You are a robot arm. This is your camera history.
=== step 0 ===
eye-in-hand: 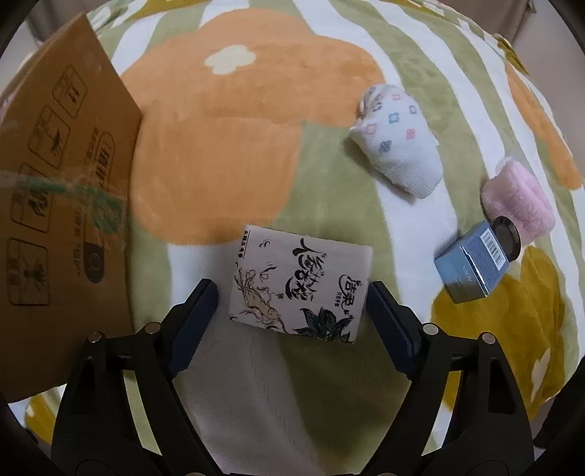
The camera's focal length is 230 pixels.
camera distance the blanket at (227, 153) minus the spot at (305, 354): 3 centimeters.
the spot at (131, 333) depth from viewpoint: 9 centimeters.
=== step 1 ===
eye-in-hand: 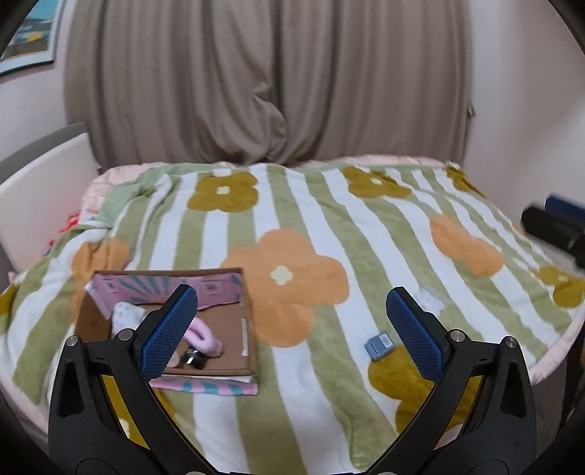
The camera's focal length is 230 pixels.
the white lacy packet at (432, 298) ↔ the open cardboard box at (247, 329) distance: 39 centimeters.
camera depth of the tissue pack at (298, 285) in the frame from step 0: 10 centimeters.
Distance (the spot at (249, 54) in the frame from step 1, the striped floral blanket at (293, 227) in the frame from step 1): 71 centimeters.
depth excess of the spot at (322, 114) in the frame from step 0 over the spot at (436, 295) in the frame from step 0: 3 centimeters.
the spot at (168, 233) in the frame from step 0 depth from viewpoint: 11 centimeters.
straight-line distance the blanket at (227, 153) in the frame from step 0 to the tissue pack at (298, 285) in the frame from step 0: 9 centimeters.
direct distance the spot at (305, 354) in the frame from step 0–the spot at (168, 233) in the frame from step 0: 10 centimeters.
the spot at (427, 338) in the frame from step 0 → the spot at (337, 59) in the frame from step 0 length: 22 centimeters.
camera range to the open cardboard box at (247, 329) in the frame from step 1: 27 centimeters.
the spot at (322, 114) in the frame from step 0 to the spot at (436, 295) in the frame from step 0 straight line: 14 centimeters.
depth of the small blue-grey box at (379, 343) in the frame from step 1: 31 centimeters.
